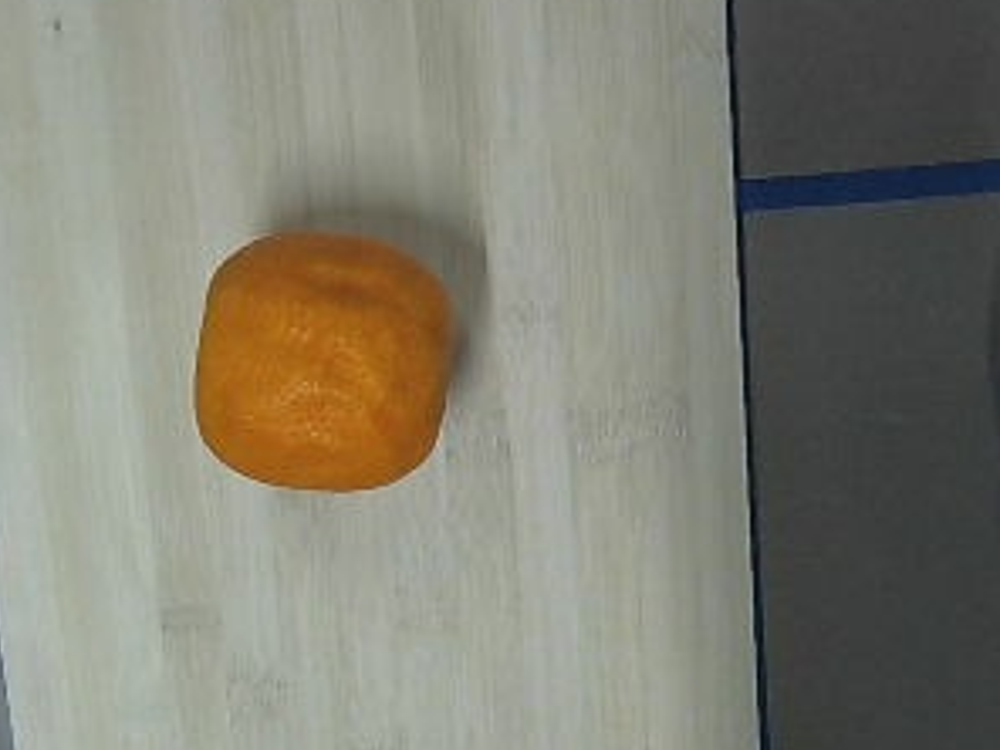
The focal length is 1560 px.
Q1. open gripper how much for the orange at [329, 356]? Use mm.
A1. 69 mm.

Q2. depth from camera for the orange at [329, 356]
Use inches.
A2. 16.5 in.

